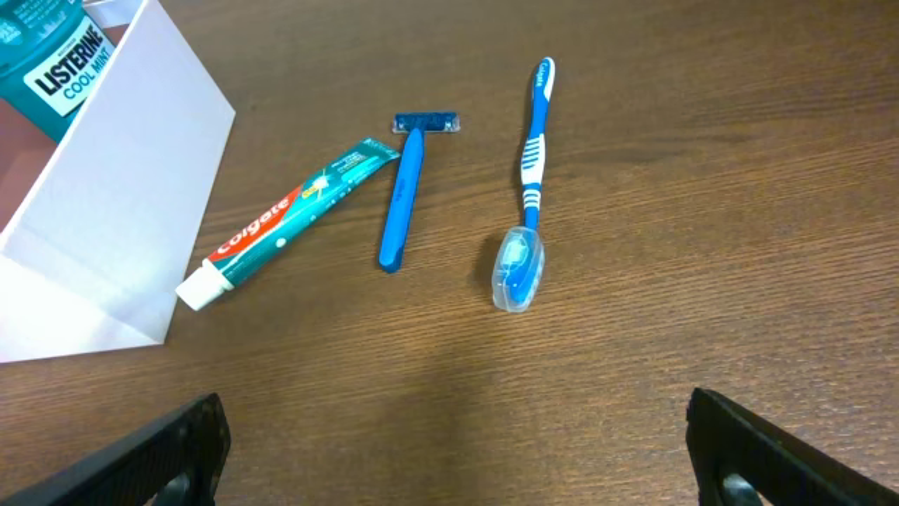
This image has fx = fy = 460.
the blue-and-white toothbrush located at (516,269) distance from viewpoint: 20.7 centimeters.
lateral correction for the toothpaste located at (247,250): 10.7 centimeters to the left.
end effector aim correction toward the box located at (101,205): 16.5 centimeters to the left and 0.2 centimeters up.
the blue-and-white toothbrush located at (516,269) side-to-side offset relative to the gripper: 3.1 centimeters to the right.
